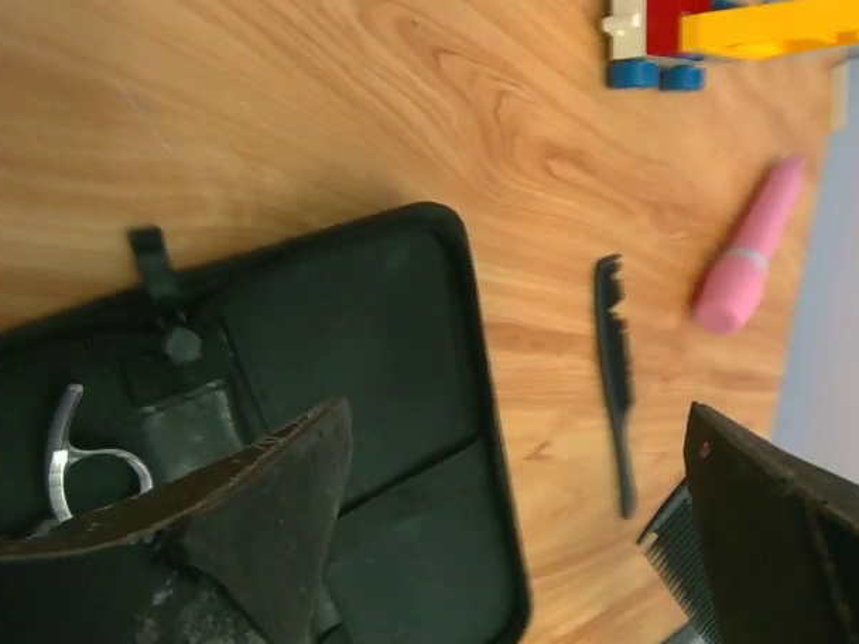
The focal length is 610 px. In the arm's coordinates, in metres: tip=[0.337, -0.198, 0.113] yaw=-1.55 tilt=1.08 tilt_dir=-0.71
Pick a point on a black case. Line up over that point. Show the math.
Black case: pixel (329, 317)
Going straight down, the gripper lands at: (312, 366)
Gap right in the image ≈ 0.007 m
Gap up in the image ≈ 0.015 m
Image right, in the arm's axes = (cos(yaw), sin(yaw)) = (cos(-1.55), sin(-1.55)) = (0.021, -1.000)
Image up, in the arm's axes = (-sin(yaw), cos(yaw)) = (1.000, 0.021)
Move = gap right × image right + gap up × image up = 0.007 × (0.021, -1.000) + 0.015 × (1.000, 0.021) = (0.015, -0.007) m
New position = tip + move = (0.337, -0.198) + (0.015, -0.007) = (0.352, -0.205) m
Distance to move = √(0.015² + (-0.007)²) = 0.017 m
Lined up to begin with (within 0.02 m)? 0.017 < 0.02, so yes
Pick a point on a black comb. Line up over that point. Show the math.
Black comb: pixel (609, 290)
Going straight down, the gripper lands at: (312, 366)
Gap right in the image ≈ 0.218 m
Gap up in the image ≈ 0.010 m
Image right, in the arm's axes = (cos(yaw), sin(yaw)) = (cos(-1.55), sin(-1.55)) = (0.021, -1.000)
Image up, in the arm's axes = (-sin(yaw), cos(yaw)) = (1.000, 0.021)
Move = gap right × image right + gap up × image up = 0.218 × (0.021, -1.000) + 0.010 × (1.000, 0.021) = (0.015, -0.218) m
New position = tip + move = (0.337, -0.198) + (0.015, -0.218) = (0.352, -0.416) m
Distance to move = √(0.015² + (-0.218)²) = 0.219 m
Lined up to begin with (within 0.02 m)? 0.219 ≥ 0.02, so no
